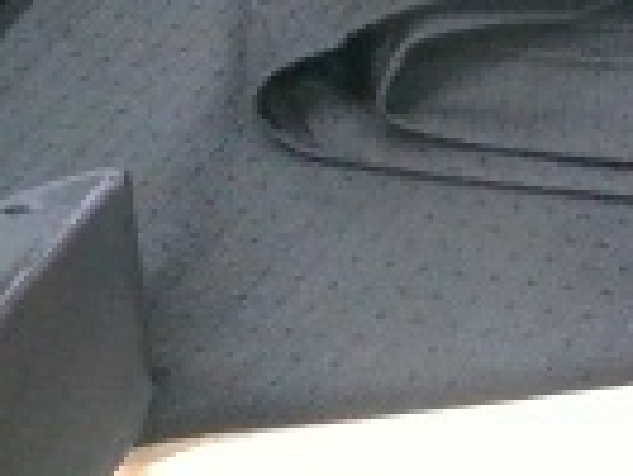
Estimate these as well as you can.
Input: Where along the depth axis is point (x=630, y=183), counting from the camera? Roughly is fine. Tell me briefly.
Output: Relative to the camera, point (x=630, y=183) sits at a depth of 4 in.
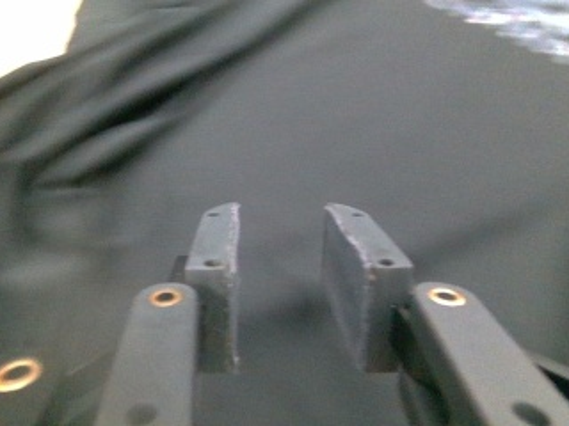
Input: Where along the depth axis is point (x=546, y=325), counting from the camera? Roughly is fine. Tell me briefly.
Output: Relative to the camera, point (x=546, y=325) sits at a depth of 6 in.
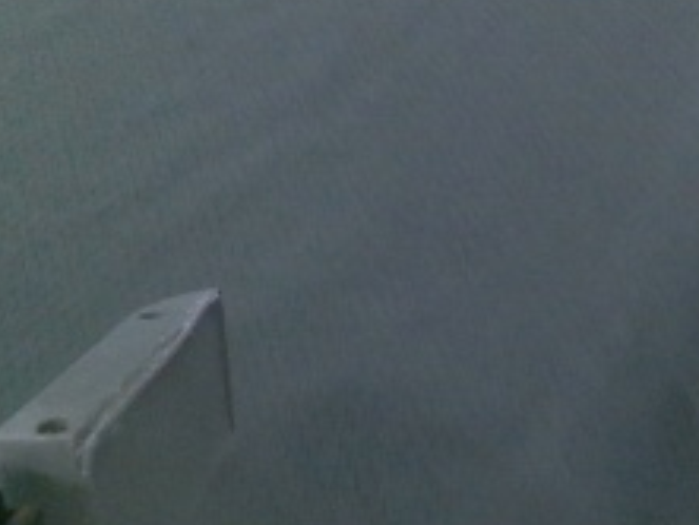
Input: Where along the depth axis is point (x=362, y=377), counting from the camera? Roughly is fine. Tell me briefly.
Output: Relative to the camera, point (x=362, y=377) sits at a depth of 6 in.
